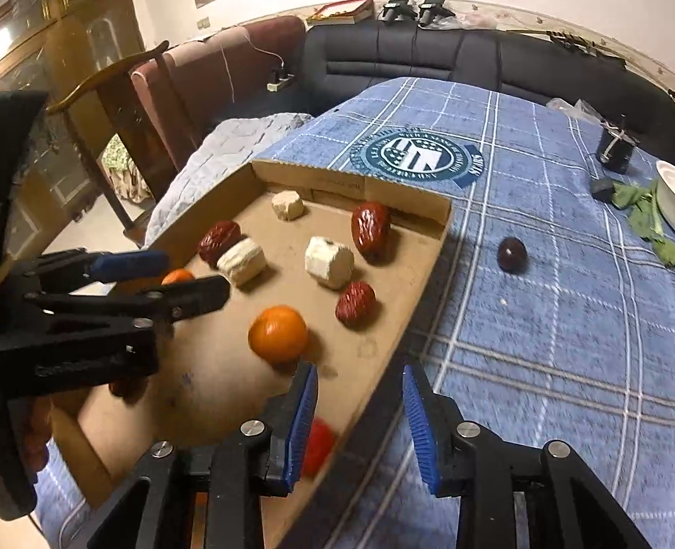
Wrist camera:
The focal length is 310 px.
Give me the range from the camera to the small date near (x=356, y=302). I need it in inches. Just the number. 7.2
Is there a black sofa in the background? Yes, there is
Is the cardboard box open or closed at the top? Open
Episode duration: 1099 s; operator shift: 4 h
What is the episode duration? 1099 s
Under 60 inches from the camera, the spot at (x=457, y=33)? Yep.
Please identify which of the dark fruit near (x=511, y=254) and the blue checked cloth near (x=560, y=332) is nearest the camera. blue checked cloth
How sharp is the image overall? The image is somewhat soft and grainy, but the main objects are still easy to make out.
